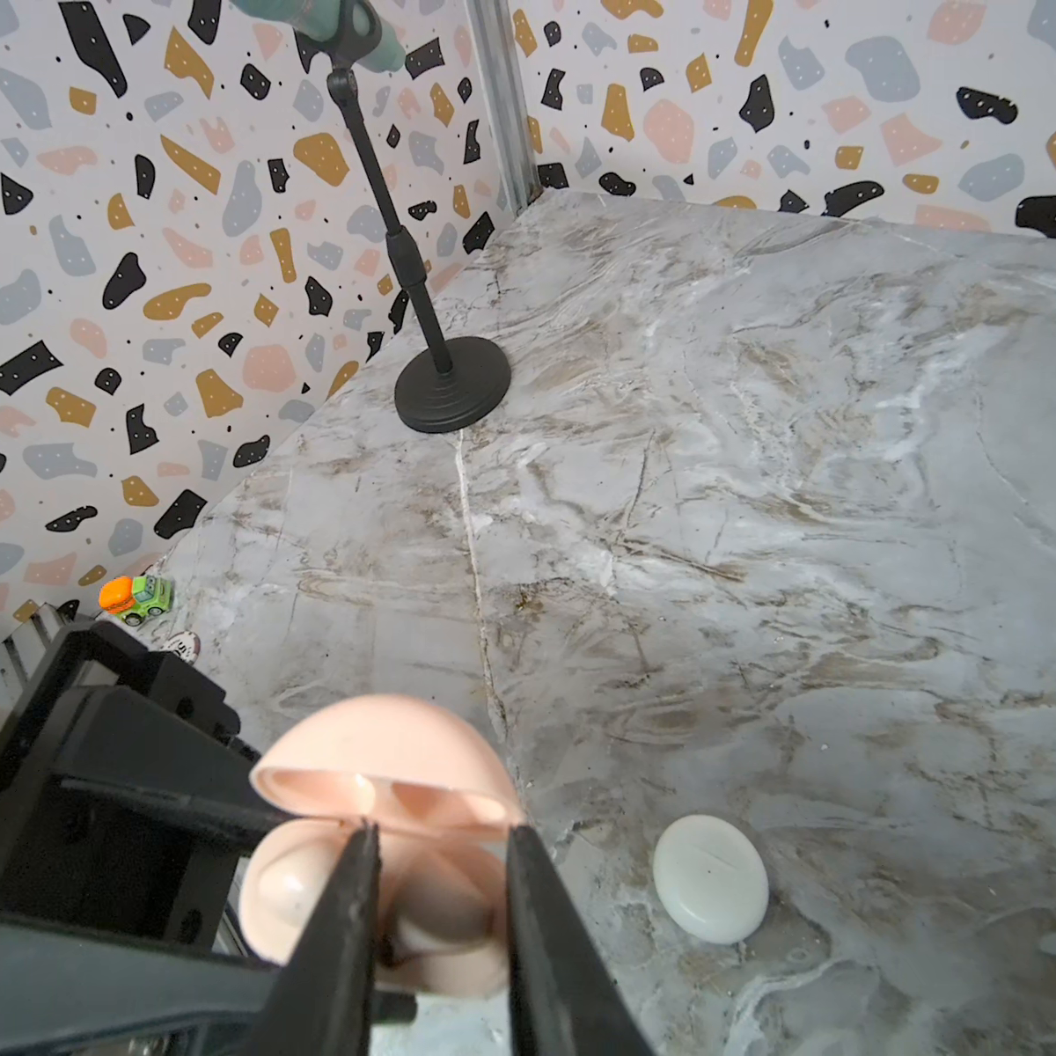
Suppose a robot must pull the closed white round case at (713, 878), not push it, so it lines up with the image centre. Which side of the closed white round case at (713, 878) should the gripper hold, left or right? Answer in JSON.
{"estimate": "left"}
Which way, right or left, should you tell someone standing in front of the camera and facing it to turn so the closed white round case at (713, 878) is straight ahead? Answer in JSON.
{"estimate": "left"}
